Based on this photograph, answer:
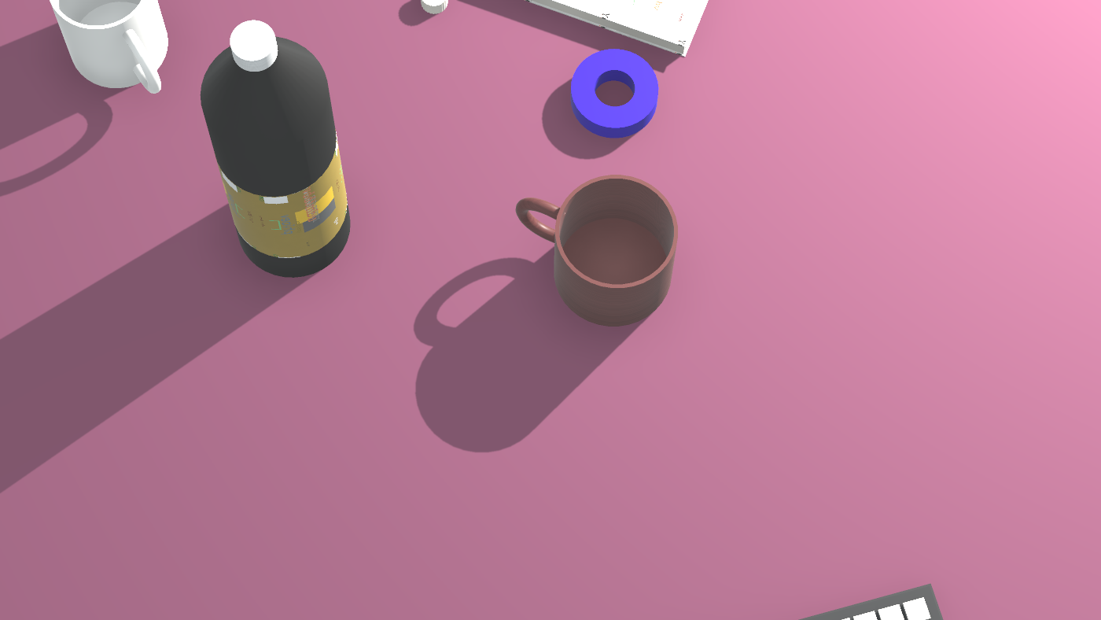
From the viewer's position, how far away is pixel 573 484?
1.825 metres

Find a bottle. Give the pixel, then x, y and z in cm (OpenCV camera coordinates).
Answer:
[277,151], at (-18.7, -10.8, 166.8)

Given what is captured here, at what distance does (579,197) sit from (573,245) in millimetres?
64

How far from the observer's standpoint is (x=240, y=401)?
1846 mm

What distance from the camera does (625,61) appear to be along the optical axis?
1930mm

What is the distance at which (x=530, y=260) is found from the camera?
74.38 inches

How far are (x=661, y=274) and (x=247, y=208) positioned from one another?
1.013 ft

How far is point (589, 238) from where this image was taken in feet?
6.207

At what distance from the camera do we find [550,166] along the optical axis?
1.918 metres

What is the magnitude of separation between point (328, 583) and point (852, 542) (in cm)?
38.8

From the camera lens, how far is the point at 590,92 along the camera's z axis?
1.920 meters

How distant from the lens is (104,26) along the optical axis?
1.845m

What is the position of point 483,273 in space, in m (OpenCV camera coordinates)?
(-0.052, -0.028, 1.885)

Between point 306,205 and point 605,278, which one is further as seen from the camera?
point 605,278

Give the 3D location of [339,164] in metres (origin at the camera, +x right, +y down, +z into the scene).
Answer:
(-0.154, -0.106, 1.784)

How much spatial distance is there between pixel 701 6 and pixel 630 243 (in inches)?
8.20

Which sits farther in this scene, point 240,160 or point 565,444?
point 565,444

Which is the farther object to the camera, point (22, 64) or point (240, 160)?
point (22, 64)
